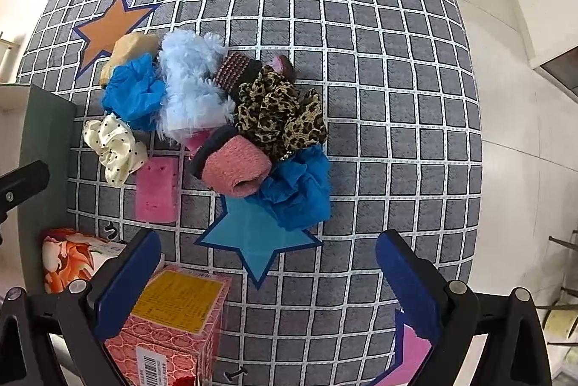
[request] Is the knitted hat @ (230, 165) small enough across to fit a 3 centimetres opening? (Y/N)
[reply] N
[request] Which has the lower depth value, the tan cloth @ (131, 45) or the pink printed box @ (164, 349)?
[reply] pink printed box
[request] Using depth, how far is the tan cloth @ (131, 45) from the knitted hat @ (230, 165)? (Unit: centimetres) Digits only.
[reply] 18.5
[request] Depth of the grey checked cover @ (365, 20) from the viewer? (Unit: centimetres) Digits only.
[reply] 29.1
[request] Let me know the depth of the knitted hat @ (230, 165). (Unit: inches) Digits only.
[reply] 8.2
